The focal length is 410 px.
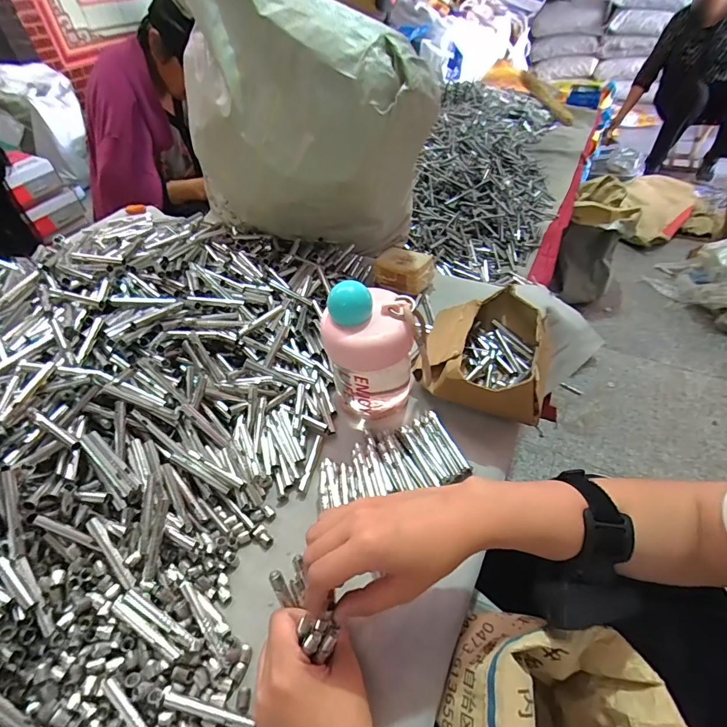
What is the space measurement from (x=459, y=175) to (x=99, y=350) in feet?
3.15

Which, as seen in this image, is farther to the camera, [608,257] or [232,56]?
[608,257]

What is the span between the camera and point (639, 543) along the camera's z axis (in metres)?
0.29

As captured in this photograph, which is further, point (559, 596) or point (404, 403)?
point (404, 403)

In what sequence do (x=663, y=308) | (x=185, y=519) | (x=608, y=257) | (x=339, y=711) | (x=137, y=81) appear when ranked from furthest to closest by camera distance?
(x=663, y=308) > (x=608, y=257) > (x=137, y=81) > (x=185, y=519) > (x=339, y=711)

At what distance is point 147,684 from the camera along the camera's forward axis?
296 millimetres

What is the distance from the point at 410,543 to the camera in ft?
0.84

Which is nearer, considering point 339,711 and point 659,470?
point 339,711

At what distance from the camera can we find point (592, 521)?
0.29 metres

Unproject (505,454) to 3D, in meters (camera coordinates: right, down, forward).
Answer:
(0.150, 0.096, 0.434)

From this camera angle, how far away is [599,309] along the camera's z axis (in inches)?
66.36

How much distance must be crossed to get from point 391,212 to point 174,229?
1.261 ft

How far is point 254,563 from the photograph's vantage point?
1.215 ft

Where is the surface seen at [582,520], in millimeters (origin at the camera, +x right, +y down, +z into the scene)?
(156, 112, 294)

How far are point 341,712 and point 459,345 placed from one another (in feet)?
1.12

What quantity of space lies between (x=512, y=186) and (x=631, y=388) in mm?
764

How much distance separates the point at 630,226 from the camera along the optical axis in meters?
1.45

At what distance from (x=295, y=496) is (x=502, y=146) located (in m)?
1.30

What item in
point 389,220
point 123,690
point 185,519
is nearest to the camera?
point 123,690

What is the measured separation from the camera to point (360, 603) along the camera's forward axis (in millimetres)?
269

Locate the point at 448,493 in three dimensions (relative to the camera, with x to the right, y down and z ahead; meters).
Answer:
(0.060, 0.091, 0.290)

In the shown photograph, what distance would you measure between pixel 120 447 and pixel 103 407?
0.139 feet

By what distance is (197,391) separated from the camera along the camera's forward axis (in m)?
0.44
